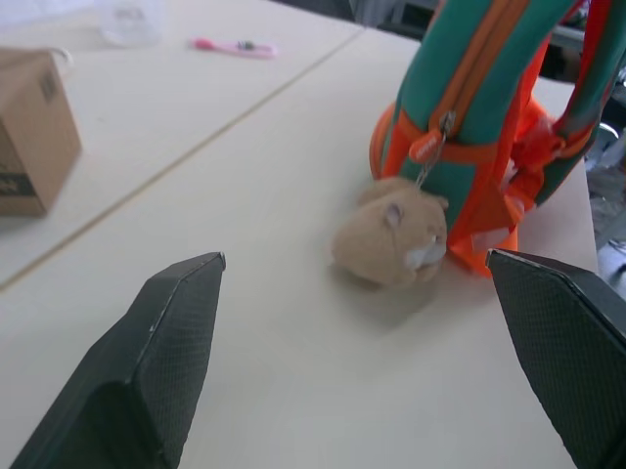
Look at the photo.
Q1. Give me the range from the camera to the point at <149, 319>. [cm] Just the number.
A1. 6.5

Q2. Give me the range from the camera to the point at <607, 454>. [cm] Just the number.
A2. 6.4

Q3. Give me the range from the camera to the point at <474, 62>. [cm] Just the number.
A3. 20.5

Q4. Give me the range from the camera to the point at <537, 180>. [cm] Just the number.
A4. 30.8

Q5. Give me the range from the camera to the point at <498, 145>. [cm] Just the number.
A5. 23.6

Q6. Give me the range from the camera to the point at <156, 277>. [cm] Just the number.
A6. 7.9

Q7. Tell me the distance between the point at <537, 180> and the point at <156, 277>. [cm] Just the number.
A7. 31.7

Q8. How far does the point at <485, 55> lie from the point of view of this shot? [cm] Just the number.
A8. 20.1

